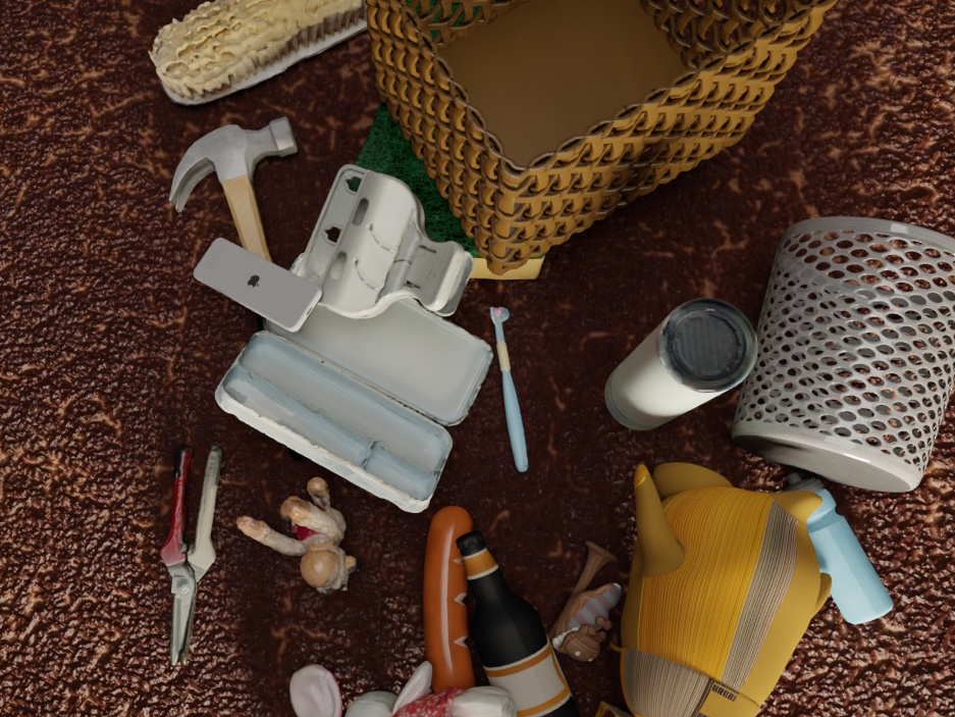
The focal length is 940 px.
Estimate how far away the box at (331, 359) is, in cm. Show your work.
Opposite edges: (194, 275), (465, 415)
Real size across the line of sight: about 27.0 cm
Apparent size = sqrt((465 - 194)^2 + (415 - 275)^2) = 305 px
Depth = focal length * real size / apparent size = 940 * 27.0 / 305 = 83.2 cm
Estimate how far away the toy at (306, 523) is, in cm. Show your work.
Opposite edges: (283, 500), (332, 592)
Real size across the line of sight: about 9.1 cm
Apparent size = sqrt((332 - 283)^2 + (592 - 500)^2) = 104 px
Depth = focal length * real size / apparent size = 940 * 9.1 / 104 = 82.2 cm
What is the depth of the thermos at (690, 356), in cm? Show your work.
Opposite edges: (605, 403), (753, 327)
Real size across the line of sight: about 13.1 cm
Apparent size = sqrt((753 - 605)^2 + (403 - 327)^2) = 166 px
Depth = focal length * real size / apparent size = 940 * 13.1 / 166 = 74.2 cm
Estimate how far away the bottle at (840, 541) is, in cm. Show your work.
Opposite edges: (791, 473), (875, 620)
Real size across the line of sight: about 14.2 cm
Apparent size = sqrt((875 - 791)^2 + (620 - 473)^2) = 169 px
Depth = focal length * real size / apparent size = 940 * 14.2 / 169 = 79.0 cm
